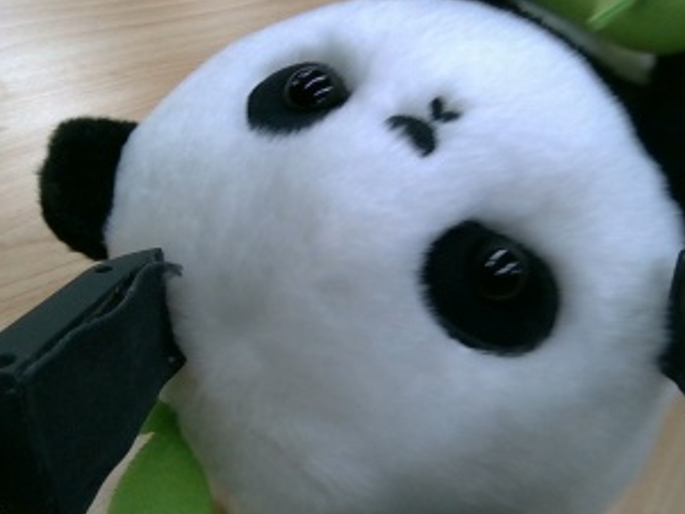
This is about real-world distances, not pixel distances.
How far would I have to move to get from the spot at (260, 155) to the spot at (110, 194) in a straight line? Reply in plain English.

The estimated distance from the spot at (110, 194) to the spot at (260, 155) is 4.2 cm.

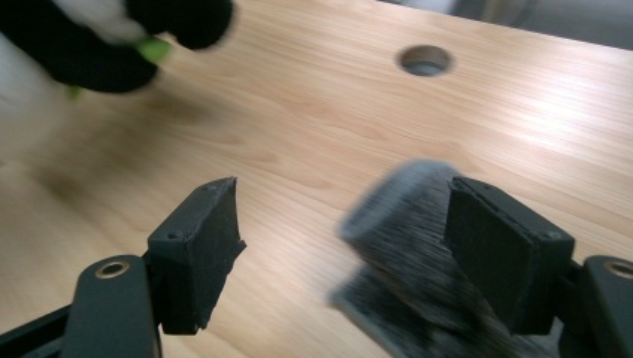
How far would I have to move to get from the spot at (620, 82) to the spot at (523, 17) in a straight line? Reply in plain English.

The estimated distance from the spot at (523, 17) to the spot at (620, 82) is 143.9 cm.

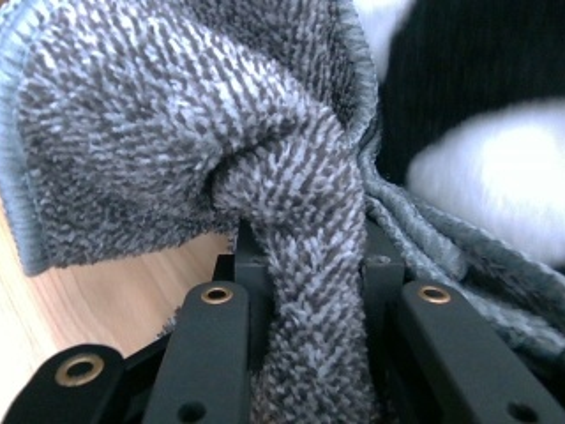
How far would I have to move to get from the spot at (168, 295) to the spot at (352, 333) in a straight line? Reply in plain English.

The estimated distance from the spot at (352, 333) to the spot at (168, 295) is 7.6 cm.

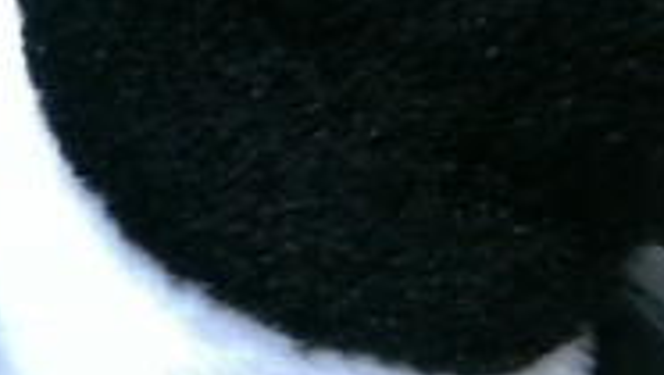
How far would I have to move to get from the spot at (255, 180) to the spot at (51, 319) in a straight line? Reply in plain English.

The estimated distance from the spot at (51, 319) to the spot at (255, 180) is 3.0 cm.

